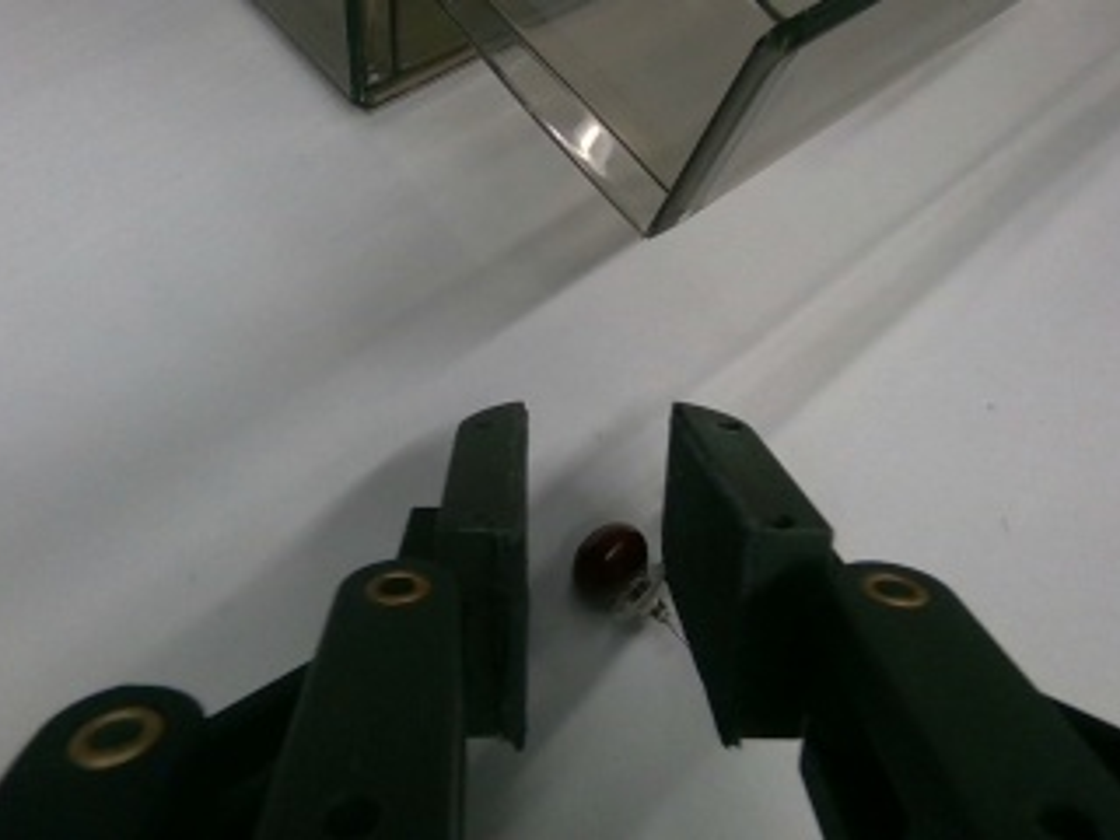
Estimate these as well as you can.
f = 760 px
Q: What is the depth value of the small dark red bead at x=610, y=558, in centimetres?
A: Roughly 11.5 cm.
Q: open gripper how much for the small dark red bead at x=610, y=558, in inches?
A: Roughly 0.5 in.
